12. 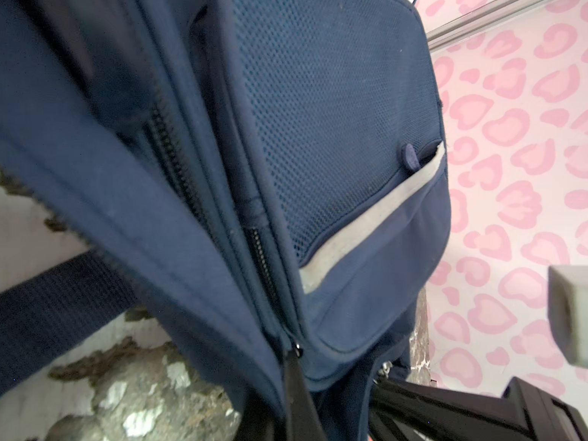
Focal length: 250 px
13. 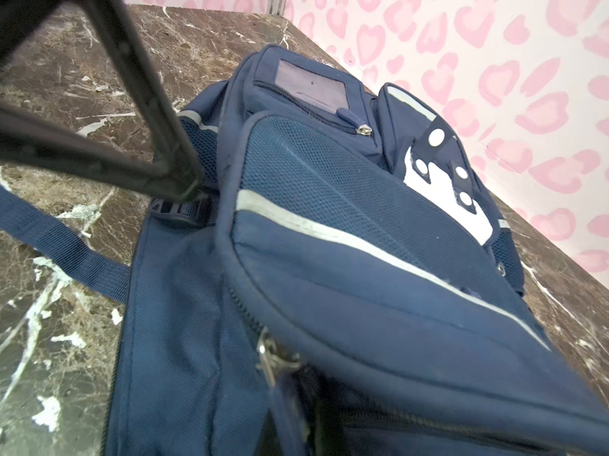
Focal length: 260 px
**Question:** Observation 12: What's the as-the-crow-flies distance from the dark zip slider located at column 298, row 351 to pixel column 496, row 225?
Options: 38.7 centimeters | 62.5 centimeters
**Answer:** 62.5 centimeters

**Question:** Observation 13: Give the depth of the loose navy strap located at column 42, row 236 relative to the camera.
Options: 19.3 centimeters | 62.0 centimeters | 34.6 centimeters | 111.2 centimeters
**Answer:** 19.3 centimeters

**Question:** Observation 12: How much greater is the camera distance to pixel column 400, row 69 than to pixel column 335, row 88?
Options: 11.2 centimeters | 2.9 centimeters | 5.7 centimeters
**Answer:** 5.7 centimeters

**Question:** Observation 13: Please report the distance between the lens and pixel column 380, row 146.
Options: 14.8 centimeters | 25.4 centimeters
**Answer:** 25.4 centimeters

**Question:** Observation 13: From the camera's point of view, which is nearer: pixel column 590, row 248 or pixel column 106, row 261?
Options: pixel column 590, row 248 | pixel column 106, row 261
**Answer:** pixel column 106, row 261

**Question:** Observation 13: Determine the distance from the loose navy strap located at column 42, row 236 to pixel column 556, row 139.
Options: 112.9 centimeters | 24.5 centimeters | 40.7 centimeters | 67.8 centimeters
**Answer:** 67.8 centimeters

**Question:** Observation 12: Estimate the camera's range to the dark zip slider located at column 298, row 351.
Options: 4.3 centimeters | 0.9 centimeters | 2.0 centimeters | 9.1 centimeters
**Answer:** 9.1 centimeters

